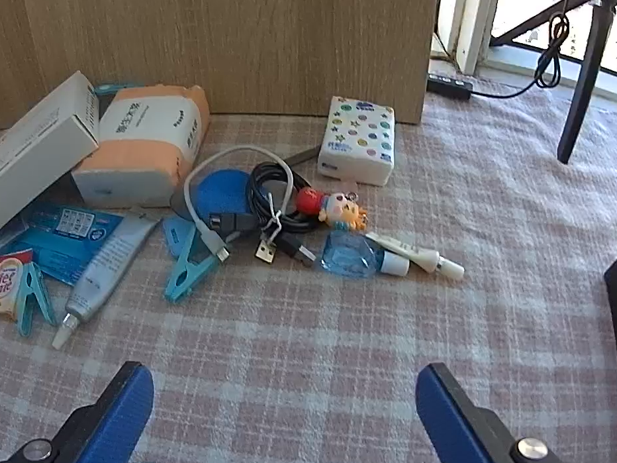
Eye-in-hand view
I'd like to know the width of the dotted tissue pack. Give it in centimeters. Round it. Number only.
5

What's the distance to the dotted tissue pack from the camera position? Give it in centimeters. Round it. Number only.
26

